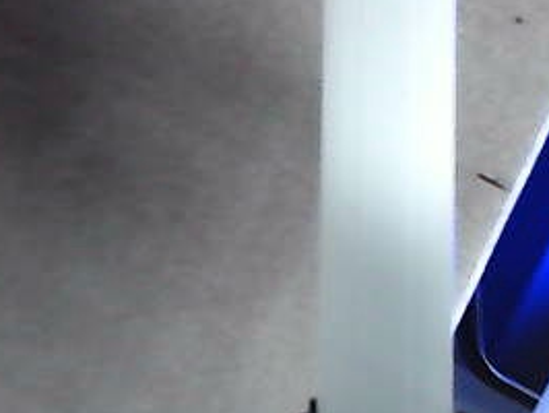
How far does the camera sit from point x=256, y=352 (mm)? The camera is 282 mm from point x=256, y=352.
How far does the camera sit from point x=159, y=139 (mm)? The camera is 283 mm from point x=159, y=139.
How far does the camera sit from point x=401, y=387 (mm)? The camera is 113 mm from point x=401, y=387.
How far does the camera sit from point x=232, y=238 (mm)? The camera is 282 mm from point x=232, y=238.
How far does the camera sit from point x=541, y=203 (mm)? The camera is 920 mm from point x=541, y=203.
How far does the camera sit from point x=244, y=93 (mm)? The camera is 279 mm from point x=244, y=93.
